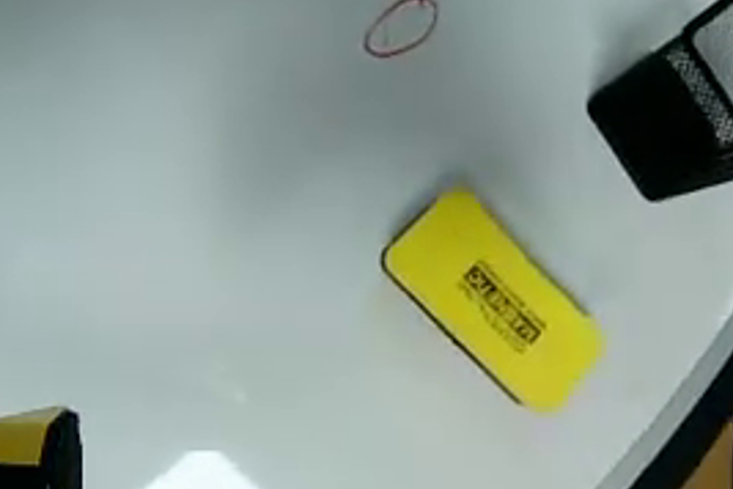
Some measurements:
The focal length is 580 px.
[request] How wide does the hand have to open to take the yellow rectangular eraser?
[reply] Looks like 4.9 cm.
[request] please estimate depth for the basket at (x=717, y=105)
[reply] I'd estimate 22.2 cm.
